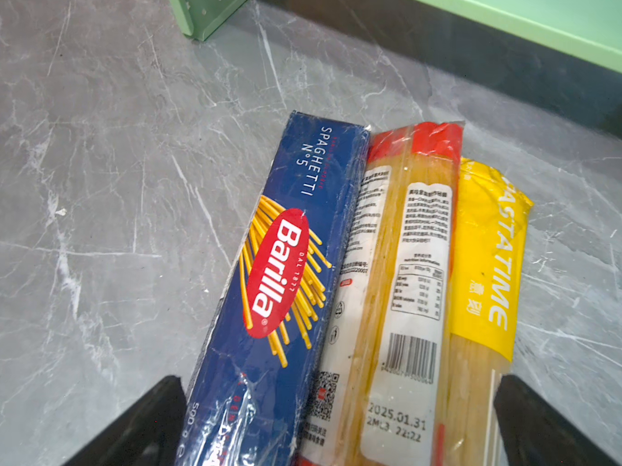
Question: To crop away whatever lies beyond the red-ended packet seen at <368, 436>, on the side opposite the yellow-ended packet seen at <493, 206>, which edge of the image would you trim, left or right?
Answer: left

Question: If the red-ended packet seen at <368, 436> and the yellow-ended packet seen at <493, 206> exchange spots in this image, where does the yellow-ended packet seen at <493, 206> sit relative to the red-ended packet seen at <368, 436>, right or left?
Answer: left

Question: Subtracting the camera distance of the yellow-ended packet seen at <493, 206> from that of the red-ended packet seen at <368, 436>, is the result negative or positive?
Answer: negative

